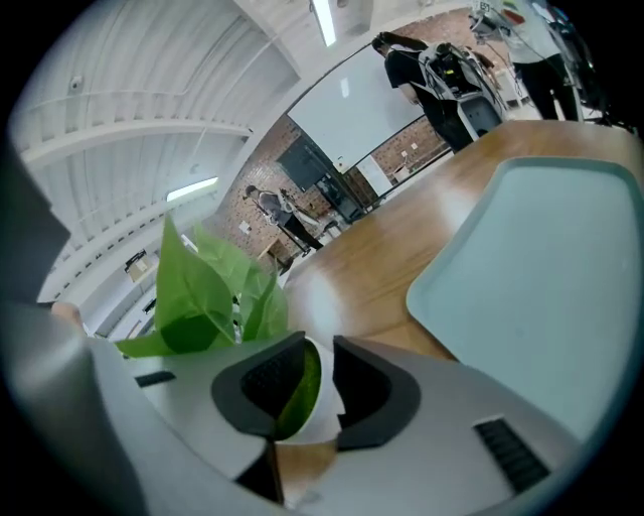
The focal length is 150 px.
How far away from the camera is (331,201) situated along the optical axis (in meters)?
2.685

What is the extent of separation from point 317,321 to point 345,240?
0.254 metres

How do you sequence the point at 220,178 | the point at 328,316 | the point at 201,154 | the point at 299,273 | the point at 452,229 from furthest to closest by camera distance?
the point at 220,178, the point at 201,154, the point at 299,273, the point at 328,316, the point at 452,229

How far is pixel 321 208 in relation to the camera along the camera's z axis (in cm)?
280.0

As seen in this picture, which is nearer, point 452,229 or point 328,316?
point 452,229

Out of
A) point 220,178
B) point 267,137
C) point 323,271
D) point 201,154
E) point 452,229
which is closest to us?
point 452,229

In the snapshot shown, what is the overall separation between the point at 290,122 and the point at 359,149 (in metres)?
2.108

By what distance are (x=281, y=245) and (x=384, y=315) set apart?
3815 millimetres

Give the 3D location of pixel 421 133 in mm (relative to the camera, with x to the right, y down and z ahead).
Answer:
(1847, -2286, 2063)

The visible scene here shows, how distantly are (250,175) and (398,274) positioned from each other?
3.753 m

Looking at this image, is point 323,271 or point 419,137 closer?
point 323,271

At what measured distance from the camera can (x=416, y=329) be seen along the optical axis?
14.3cm

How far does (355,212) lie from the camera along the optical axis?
2730 millimetres

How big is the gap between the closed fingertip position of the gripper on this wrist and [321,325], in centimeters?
17.0

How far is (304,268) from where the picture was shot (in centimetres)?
52.8

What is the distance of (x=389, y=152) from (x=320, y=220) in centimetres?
186.3

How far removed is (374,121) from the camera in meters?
1.114

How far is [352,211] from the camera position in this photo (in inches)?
107.71

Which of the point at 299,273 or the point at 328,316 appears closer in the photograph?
the point at 328,316

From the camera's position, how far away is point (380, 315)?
0.189 metres

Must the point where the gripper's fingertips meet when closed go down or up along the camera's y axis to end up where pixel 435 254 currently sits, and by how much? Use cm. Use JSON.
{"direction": "up", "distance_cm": 5.6}

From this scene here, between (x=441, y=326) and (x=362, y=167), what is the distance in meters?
2.733

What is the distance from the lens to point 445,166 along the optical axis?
31.0 cm

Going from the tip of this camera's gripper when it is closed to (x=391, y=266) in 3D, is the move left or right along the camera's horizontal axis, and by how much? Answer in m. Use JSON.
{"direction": "right", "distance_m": 0.124}

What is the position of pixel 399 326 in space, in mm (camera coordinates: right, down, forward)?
(93, 82, 160)

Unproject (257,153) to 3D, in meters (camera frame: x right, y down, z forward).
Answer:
(-1.364, -2.183, 2.727)

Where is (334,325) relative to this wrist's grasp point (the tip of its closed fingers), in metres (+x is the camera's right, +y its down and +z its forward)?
(0.028, 0.059, 0.131)
